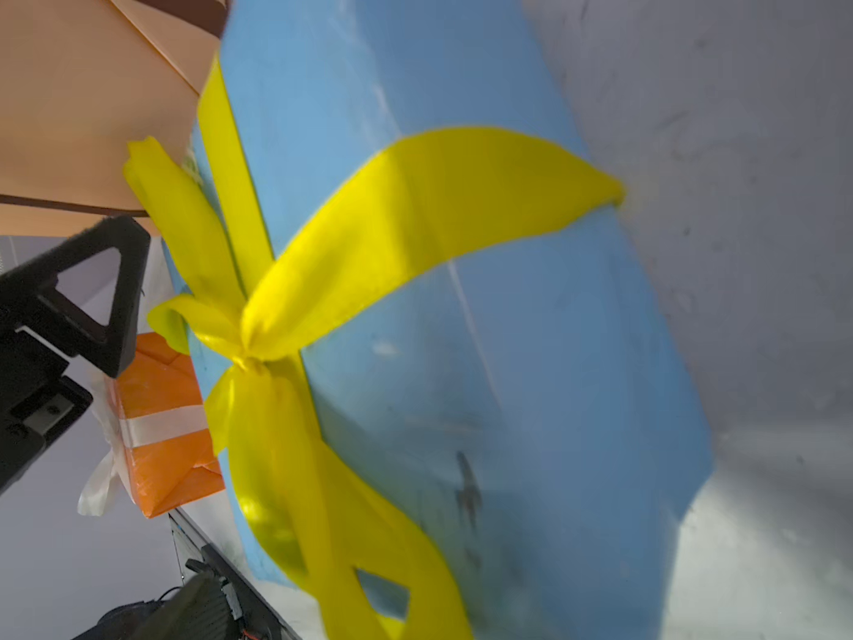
Operator check: the yellow ribbon at <460, 189> left or right of TCP?
Right
Along the approach direction, how far must the gripper still advance to reach the yellow ribbon at <460, 189>?
Around 0.3 inches
